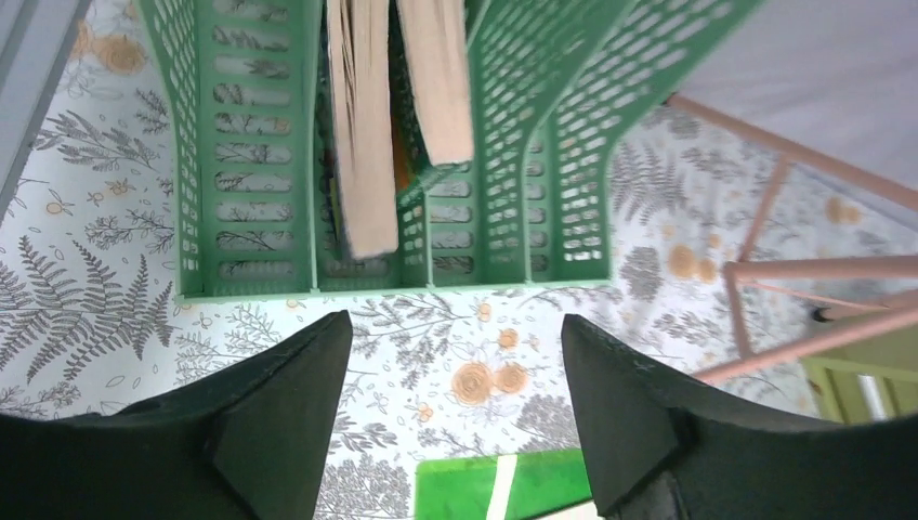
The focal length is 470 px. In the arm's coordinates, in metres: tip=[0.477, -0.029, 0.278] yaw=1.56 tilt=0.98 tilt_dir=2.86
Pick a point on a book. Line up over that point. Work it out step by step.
Book: at (362, 189)
Going straight down, the gripper lands at: (344, 302)
Gap right in the image: about -0.019 m, ignoring height (the point only appears right of the landing spot because of the viewpoint)
Gap up in the image: about 0.057 m
Image right, in the arm's axes = (cos(yaw), sin(yaw)) = (cos(1.56), sin(1.56)) = (0.011, 1.000)
Image up, in the arm's axes = (-sin(yaw), cos(yaw)) = (-1.000, 0.011)
Move = gap right * image right + gap up * image up = -0.019 * (0.011, 1.000) + 0.057 * (-1.000, 0.011) = (-0.057, -0.018) m
Target = tip + move = (0.477, -0.029) + (-0.057, -0.018) = (0.420, -0.047) m
Distance to move = sqrt((-0.057)^2 + (-0.018)^2) = 0.060 m
Lined up already (within 0.02 m)? 0.060 >= 0.02, so no
